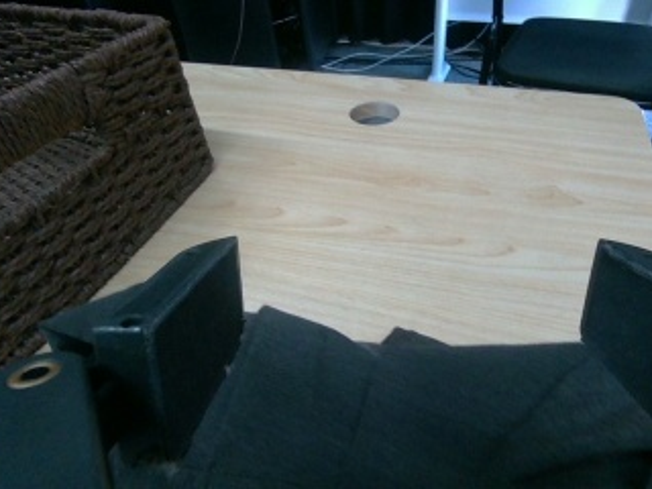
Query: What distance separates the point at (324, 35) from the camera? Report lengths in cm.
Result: Roughly 189.0 centimeters
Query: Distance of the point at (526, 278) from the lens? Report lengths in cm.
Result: Roughly 26.3 centimeters
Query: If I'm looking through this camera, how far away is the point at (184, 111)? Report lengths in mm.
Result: Roughly 342 millimeters
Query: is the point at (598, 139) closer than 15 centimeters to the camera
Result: Nope
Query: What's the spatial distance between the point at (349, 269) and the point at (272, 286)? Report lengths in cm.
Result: Roughly 5.0 centimeters
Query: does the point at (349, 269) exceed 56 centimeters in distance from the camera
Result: Nope
